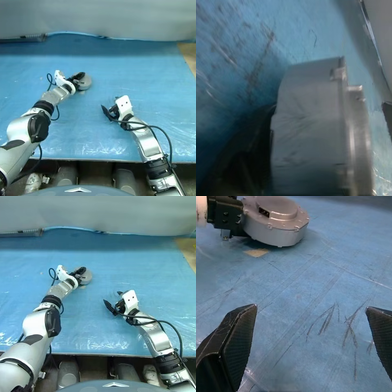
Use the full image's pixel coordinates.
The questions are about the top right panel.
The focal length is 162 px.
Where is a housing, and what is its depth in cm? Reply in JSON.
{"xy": [315, 134], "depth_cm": 6.1}
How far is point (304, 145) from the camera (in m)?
0.06
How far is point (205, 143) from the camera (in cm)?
7.1
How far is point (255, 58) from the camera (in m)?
0.09
